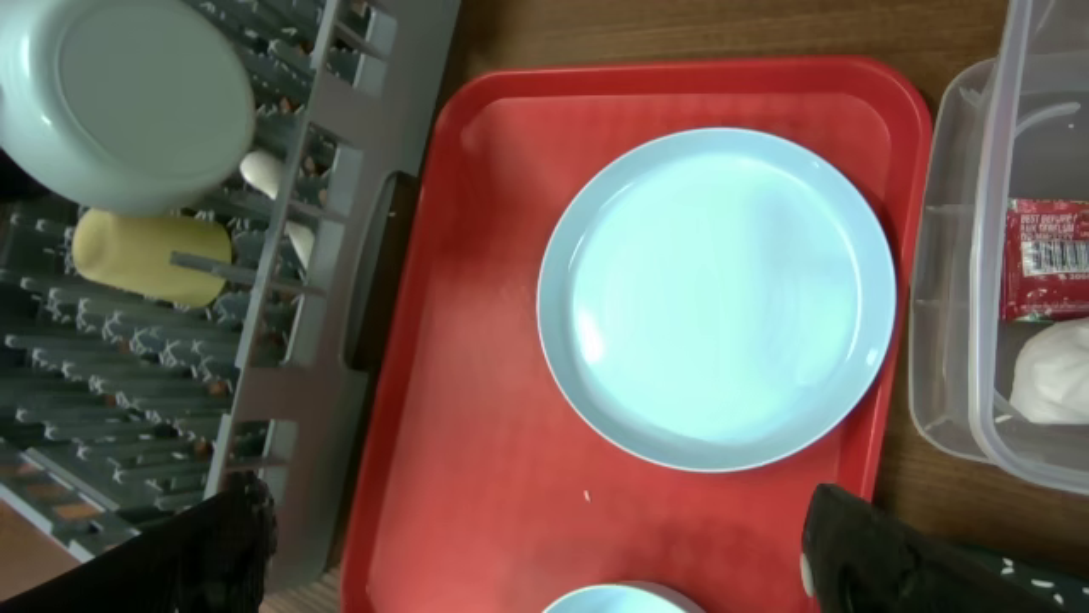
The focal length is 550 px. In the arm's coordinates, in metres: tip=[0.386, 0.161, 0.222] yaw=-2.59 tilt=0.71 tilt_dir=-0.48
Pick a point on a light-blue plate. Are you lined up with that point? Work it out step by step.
Light-blue plate: pixel (715, 297)
Where the gripper would land if it went straight down: (709, 434)
Gap right in the picture ≈ 0.006 m
Gap up in the picture ≈ 0.074 m
Picture right, in the arm's axes = (cos(yaw), sin(yaw)) = (cos(-2.59), sin(-2.59)) = (-0.852, -0.524)
Picture up, in the arm's axes = (-sin(yaw), cos(yaw)) = (0.524, -0.852)
Move = gap right × picture right + gap up × picture up = 0.006 × (-0.852, -0.524) + 0.074 × (0.524, -0.852) = (0.034, -0.066) m
New position = tip + move = (0.386, 0.161) + (0.034, -0.066) = (0.420, 0.095) m
Distance to move = √(0.034² + (-0.066)²) = 0.074 m
Lined up (within 0.02 m)? 0.074 ≥ 0.02, so no
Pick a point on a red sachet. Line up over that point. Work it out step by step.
Red sachet: pixel (1054, 256)
Where the gripper would land if it went straight down: (709, 434)
Gap right in the picture ≈ 0.148 m
Gap up in the picture ≈ 0.079 m
Picture right, in the arm's axes = (cos(yaw), sin(yaw)) = (cos(-2.59), sin(-2.59)) = (-0.852, -0.524)
Picture up, in the arm's axes = (-sin(yaw), cos(yaw)) = (0.524, -0.852)
Move = gap right × picture right + gap up × picture up = 0.148 × (-0.852, -0.524) + 0.079 × (0.524, -0.852) = (-0.085, -0.145) m
New position = tip + move = (0.386, 0.161) + (-0.085, -0.145) = (0.301, 0.016) m
Distance to move = √((-0.085)² + (-0.145)²) = 0.168 m
Lined up already (within 0.02 m)? 0.168 ≥ 0.02, so no
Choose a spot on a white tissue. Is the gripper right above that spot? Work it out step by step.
White tissue: pixel (1059, 373)
Where the gripper would land if it went straight down: (709, 434)
Gap right in the picture ≈ 0.138 m
Gap up in the picture ≈ 0.029 m
Picture right, in the arm's axes = (cos(yaw), sin(yaw)) = (cos(-2.59), sin(-2.59)) = (-0.852, -0.524)
Picture up, in the arm's axes = (-sin(yaw), cos(yaw)) = (0.524, -0.852)
Move = gap right × picture right + gap up × picture up = 0.138 × (-0.852, -0.524) + 0.029 × (0.524, -0.852) = (-0.102, -0.097) m
New position = tip + move = (0.386, 0.161) + (-0.102, -0.097) = (0.284, 0.064) m
Distance to move = √((-0.102)² + (-0.097)²) = 0.141 m
Lined up (within 0.02 m)? 0.141 ≥ 0.02, so no
